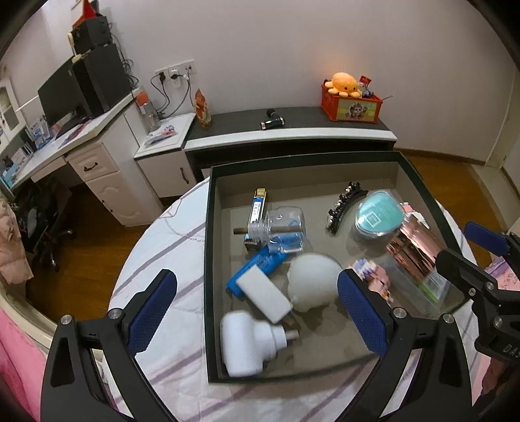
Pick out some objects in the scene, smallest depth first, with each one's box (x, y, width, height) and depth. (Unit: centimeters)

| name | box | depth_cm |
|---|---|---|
| white plastic bottle | [220, 311, 79, 66] | 13.0 |
| rose gold box | [386, 215, 56, 70] | 13.1 |
| white round toy | [287, 253, 56, 59] | 14.1 |
| dark green tray | [204, 151, 257, 232] | 15.8 |
| teal round container | [354, 190, 51, 49] | 19.9 |
| blue packet | [227, 245, 63, 53] | 20.2 |
| black hair clip | [326, 182, 42, 53] | 24.9 |
| orange plush toy | [325, 72, 36, 26] | 80.8 |
| clear plastic bottle | [135, 91, 26, 41] | 101.8 |

